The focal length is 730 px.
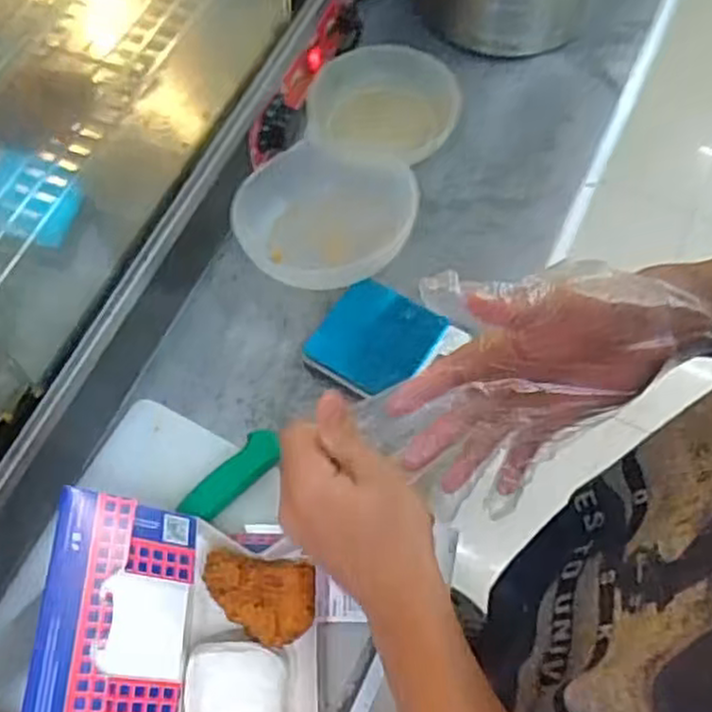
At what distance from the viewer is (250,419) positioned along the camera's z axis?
0.670m

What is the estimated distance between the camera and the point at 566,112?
846mm

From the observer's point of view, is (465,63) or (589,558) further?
(465,63)

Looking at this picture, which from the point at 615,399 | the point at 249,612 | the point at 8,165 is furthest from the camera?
the point at 8,165

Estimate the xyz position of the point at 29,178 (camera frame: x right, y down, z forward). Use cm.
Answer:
(-27.4, -14.8, 60.4)

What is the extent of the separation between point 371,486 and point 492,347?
11.4 centimetres

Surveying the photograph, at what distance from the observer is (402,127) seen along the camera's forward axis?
0.803 metres

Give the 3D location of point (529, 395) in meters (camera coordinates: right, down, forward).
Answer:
(0.106, 0.026, 0.466)

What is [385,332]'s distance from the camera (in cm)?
69.2

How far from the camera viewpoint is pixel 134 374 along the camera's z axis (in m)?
0.677

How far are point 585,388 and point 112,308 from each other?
355mm

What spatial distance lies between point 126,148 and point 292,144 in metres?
0.168

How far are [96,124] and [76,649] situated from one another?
1.441ft

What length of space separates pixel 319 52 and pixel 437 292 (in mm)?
452

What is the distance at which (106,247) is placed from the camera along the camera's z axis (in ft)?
2.272

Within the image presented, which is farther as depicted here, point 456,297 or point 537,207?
point 537,207

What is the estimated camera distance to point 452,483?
1.576ft

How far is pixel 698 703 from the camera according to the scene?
10.91 inches

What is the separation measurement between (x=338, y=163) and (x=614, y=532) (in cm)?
46.7

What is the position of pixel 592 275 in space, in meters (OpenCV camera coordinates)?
(0.137, -0.046, 0.448)

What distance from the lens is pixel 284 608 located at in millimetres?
534

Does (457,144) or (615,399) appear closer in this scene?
(615,399)

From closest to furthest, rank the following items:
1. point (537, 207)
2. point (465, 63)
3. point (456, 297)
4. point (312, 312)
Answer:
point (456, 297), point (312, 312), point (537, 207), point (465, 63)
